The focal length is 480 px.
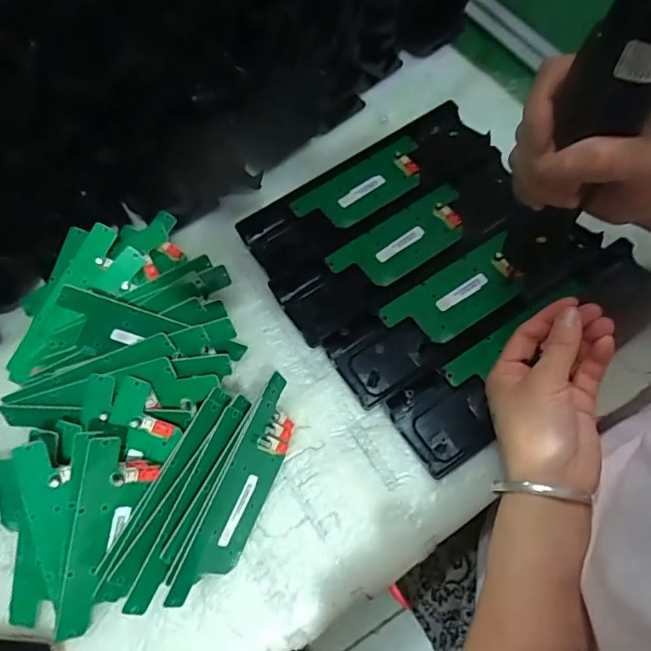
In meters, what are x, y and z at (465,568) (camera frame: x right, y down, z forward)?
(0.130, 0.226, 0.451)

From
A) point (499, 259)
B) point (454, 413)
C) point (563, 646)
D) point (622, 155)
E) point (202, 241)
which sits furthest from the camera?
point (202, 241)

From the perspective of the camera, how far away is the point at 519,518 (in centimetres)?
27.9

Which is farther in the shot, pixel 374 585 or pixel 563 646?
pixel 374 585

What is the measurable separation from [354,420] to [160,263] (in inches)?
8.34

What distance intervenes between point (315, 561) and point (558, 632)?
0.154m

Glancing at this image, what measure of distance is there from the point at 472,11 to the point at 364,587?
1.959ft

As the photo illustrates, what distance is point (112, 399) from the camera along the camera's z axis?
1.148ft

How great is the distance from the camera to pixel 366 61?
48.2 cm

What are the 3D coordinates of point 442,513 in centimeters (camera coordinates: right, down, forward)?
(8.4, 13.5, 34.8)

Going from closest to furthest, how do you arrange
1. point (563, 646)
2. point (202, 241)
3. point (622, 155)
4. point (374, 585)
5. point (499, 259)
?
point (622, 155) → point (563, 646) → point (374, 585) → point (499, 259) → point (202, 241)

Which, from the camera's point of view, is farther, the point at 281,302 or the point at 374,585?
the point at 281,302

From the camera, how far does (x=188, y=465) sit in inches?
12.96

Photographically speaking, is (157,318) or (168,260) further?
(168,260)

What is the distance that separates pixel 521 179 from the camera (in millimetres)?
273

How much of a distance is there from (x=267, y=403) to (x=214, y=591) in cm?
13.7

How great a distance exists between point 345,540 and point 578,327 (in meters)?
0.213

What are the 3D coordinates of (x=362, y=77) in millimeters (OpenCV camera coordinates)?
(38, -255, 497)

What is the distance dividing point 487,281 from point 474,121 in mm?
179

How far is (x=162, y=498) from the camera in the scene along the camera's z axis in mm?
323

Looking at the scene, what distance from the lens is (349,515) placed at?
1.150 feet

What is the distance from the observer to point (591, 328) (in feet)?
1.018

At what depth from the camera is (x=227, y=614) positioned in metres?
0.333
